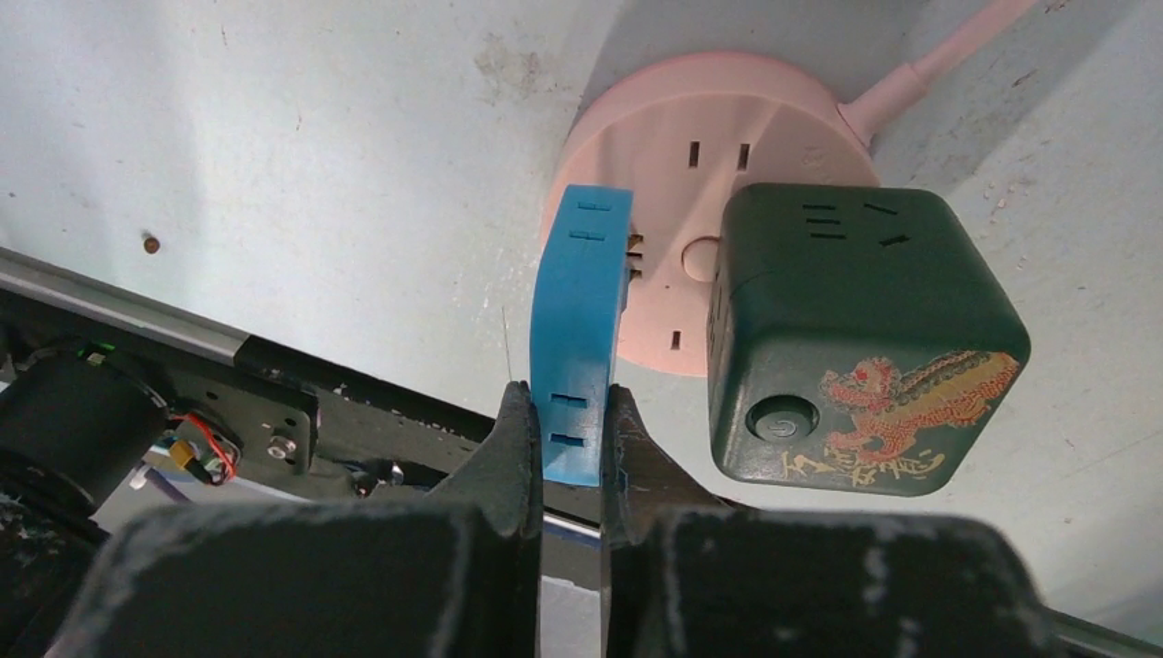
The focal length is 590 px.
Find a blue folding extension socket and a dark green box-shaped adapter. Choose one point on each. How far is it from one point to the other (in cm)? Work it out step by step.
Blue folding extension socket: at (583, 274), depth ~ 11.4 cm
Dark green box-shaped adapter: at (870, 339), depth ~ 11.3 cm
Gap across the image ~ 5.6 cm
Depth gap = 11.4 - 11.3 = 0.1 cm
Distance = sqrt(gap across the image**2 + depth gap**2) = sqrt(5.6**2 + 0.1**2) = 5.6 cm
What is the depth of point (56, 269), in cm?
26.3
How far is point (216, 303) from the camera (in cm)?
26.4
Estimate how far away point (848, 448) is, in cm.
13.3
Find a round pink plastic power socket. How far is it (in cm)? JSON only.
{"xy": [720, 122], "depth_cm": 14.7}
